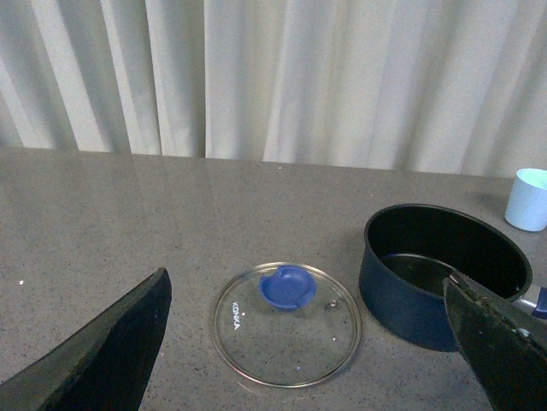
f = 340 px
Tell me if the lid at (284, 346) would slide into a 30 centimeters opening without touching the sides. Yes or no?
yes
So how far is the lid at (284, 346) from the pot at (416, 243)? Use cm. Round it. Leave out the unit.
24
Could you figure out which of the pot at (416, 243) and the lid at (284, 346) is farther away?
pot
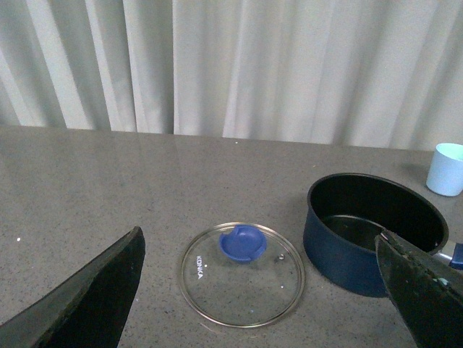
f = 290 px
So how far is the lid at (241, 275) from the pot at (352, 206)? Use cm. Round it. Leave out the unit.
22
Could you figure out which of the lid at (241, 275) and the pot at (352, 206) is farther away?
pot
